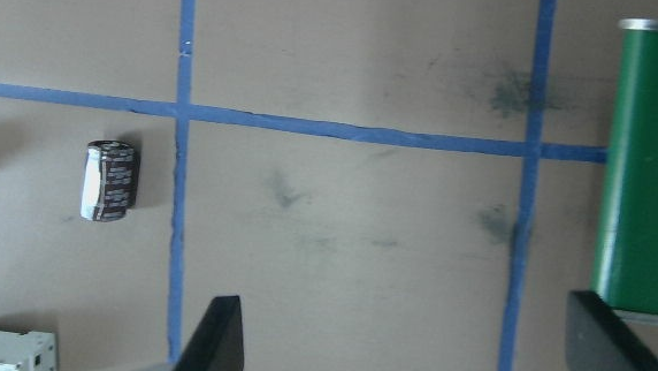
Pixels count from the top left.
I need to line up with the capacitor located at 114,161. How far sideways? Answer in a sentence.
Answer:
The side-to-side move that centers the gripper on the capacitor located at 114,161 is 178 millimetres to the left.
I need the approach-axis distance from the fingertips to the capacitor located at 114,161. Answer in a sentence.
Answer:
The gripper's remaining advance to be level with the capacitor located at 114,161 is 202 millimetres.
